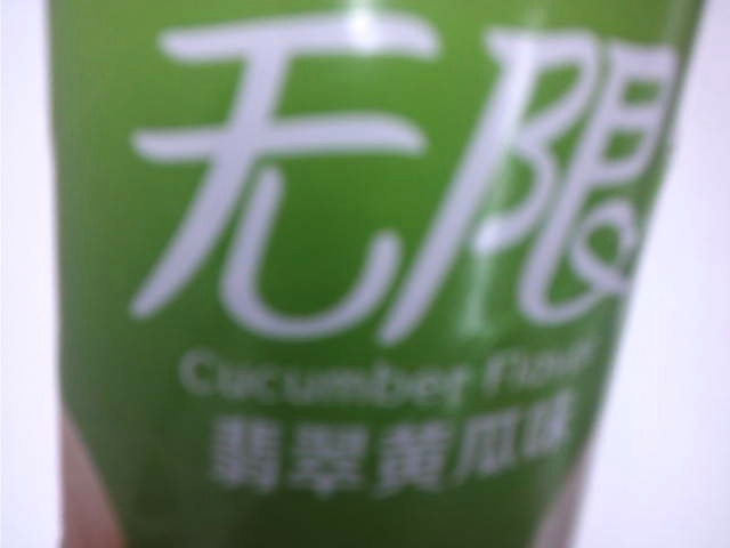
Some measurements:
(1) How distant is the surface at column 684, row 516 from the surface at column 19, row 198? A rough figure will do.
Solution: 345 millimetres
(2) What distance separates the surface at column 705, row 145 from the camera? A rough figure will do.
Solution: 218 millimetres
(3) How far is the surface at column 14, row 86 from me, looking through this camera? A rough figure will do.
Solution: 261 millimetres
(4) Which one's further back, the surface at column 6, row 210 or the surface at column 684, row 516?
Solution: the surface at column 6, row 210
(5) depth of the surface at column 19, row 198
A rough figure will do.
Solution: 261 millimetres
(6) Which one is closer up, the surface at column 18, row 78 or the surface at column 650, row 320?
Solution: the surface at column 650, row 320
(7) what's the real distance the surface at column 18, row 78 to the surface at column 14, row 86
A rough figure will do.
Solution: 5 millimetres
